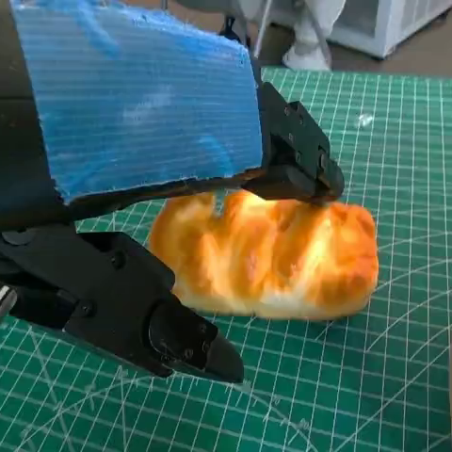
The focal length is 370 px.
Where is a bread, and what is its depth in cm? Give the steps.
Pixel: (275, 259)
Edges: (149, 244), (378, 265)
Apparent size = sqrt((378 - 149)**2 + (265 - 244)**2) = 230 px
Physical size ~ 10.3 cm
Depth = focal length * physical size / apparent size = 370 * 10.3 / 230 = 16.6 cm
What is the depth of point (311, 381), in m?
0.172
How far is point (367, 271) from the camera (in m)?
0.158
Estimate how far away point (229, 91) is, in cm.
7.4
